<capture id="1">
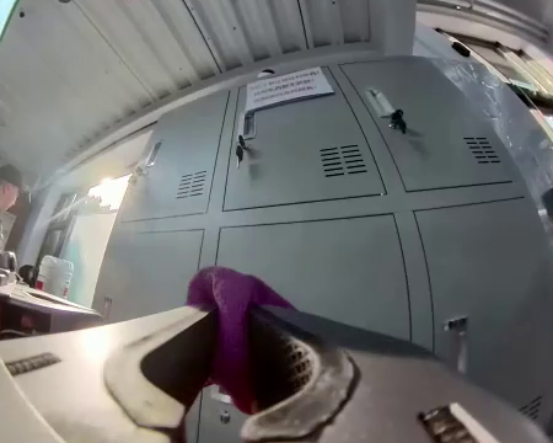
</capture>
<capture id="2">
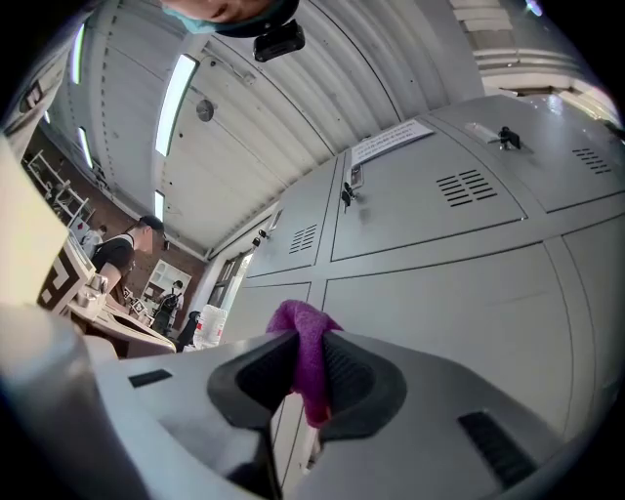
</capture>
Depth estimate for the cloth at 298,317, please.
10.5 cm
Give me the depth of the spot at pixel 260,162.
153.5 cm
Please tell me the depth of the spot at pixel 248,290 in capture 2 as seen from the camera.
35.0 cm
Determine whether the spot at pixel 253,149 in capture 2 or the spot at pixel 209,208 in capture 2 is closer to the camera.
the spot at pixel 253,149 in capture 2
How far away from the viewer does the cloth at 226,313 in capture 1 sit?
9.4 cm
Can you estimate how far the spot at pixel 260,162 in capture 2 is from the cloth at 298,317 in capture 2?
191.7 cm
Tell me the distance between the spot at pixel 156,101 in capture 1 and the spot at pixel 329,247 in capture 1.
197.0 cm
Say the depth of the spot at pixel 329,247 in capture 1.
24.9 cm
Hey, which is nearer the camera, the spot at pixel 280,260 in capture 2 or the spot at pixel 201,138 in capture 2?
the spot at pixel 280,260 in capture 2
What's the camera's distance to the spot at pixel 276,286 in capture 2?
28.2 cm
